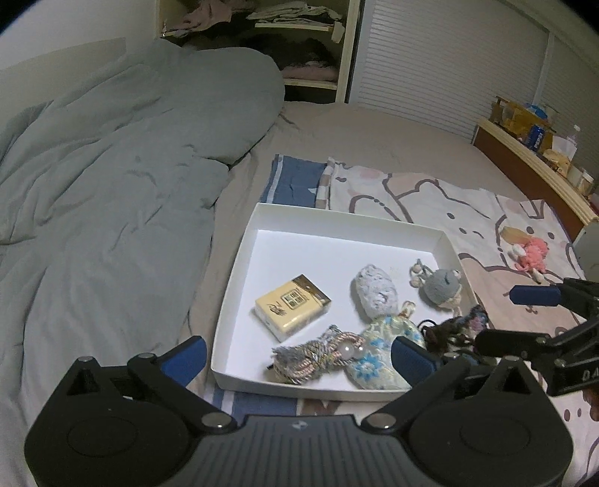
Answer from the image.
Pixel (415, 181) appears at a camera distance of 23.8 in.
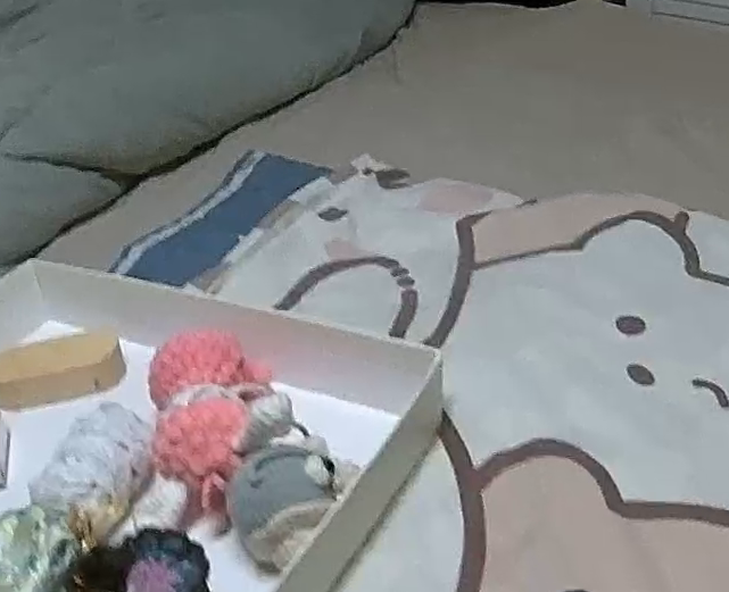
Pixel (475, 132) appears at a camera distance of 32.2 in.
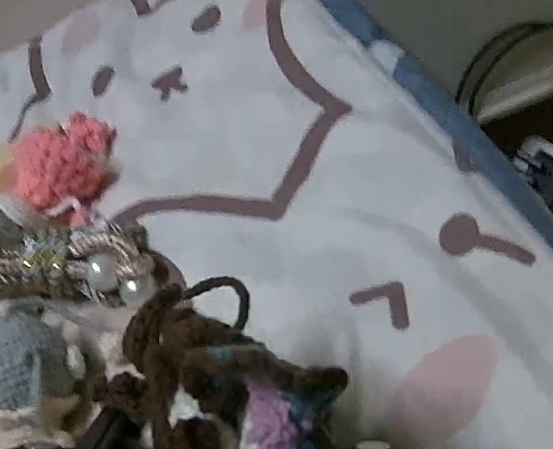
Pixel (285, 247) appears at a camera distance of 10.8 in.
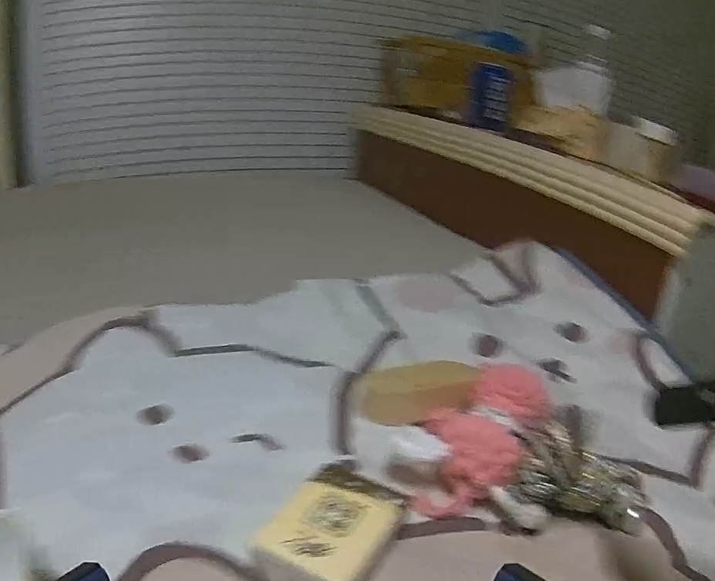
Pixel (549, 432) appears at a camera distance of 11.4 in.
